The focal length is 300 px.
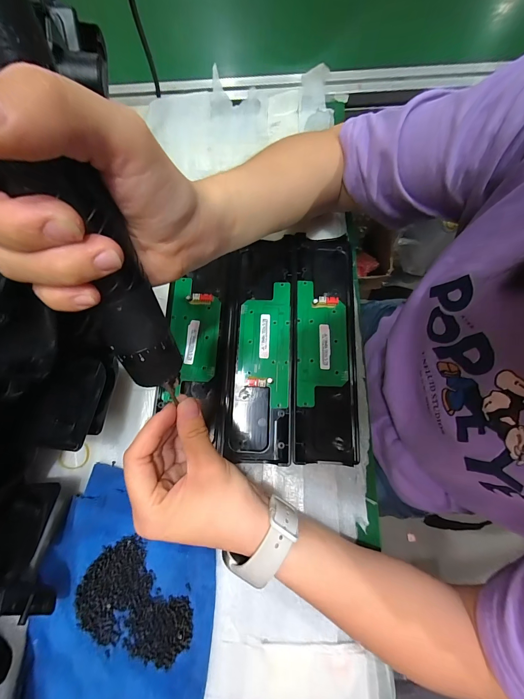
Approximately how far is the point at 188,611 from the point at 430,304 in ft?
1.173

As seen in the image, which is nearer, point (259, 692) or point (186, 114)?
point (259, 692)

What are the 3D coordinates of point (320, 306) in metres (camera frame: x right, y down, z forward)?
(0.065, -0.047, 0.327)

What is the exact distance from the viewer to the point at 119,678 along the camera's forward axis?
10.30 inches

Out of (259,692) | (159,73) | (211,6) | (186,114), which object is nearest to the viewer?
(259,692)

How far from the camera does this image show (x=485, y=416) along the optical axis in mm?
230

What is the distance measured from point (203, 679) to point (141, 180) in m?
0.387

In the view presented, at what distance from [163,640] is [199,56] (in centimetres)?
153.5

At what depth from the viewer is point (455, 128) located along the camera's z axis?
0.212 meters

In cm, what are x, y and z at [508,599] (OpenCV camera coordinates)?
(18.4, 18.6, 22.2)

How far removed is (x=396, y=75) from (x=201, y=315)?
427mm

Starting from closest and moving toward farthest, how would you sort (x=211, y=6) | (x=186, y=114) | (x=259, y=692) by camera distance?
(x=259, y=692) < (x=186, y=114) < (x=211, y=6)

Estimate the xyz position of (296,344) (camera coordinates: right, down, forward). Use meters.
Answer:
(0.037, -0.005, 0.319)

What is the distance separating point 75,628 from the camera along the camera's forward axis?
10.71 inches

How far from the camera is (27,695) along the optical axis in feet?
0.846

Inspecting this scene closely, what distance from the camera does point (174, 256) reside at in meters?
0.163

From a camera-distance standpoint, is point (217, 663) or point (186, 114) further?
point (186, 114)

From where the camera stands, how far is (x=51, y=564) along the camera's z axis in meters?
0.281

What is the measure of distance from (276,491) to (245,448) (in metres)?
0.051

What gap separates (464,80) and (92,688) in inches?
31.49

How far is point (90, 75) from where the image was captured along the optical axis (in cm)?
21.9

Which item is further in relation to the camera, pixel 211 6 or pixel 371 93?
pixel 211 6

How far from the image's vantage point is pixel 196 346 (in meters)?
0.325
